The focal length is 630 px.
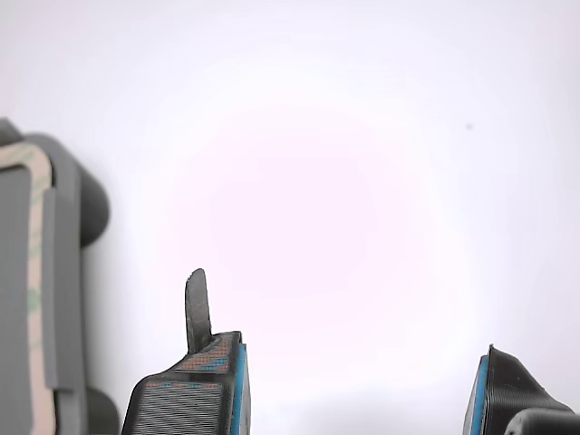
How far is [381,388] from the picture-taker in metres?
0.29

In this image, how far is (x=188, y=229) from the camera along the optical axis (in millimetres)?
320

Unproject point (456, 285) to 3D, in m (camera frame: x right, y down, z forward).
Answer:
(0.077, 0.026, 0.301)

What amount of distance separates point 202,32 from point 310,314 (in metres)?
0.18

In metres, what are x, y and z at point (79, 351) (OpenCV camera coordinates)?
(-0.097, 0.052, 0.253)

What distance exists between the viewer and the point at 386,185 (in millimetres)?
320

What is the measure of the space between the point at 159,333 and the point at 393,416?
0.404ft

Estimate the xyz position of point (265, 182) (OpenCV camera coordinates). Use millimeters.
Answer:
(-18, -26, 325)

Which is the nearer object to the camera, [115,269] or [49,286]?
[49,286]

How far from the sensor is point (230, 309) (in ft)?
1.00

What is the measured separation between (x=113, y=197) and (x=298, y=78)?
122mm

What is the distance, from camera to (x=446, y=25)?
0.35 m

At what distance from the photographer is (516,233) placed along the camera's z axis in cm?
30.7

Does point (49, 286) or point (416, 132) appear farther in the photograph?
point (416, 132)

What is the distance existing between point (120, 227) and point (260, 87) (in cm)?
10.9

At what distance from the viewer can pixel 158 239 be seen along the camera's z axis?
0.32 metres

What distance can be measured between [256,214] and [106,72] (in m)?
0.14

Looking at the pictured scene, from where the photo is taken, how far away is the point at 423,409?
284 millimetres

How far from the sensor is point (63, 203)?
260mm

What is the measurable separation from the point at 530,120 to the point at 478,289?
0.10 m
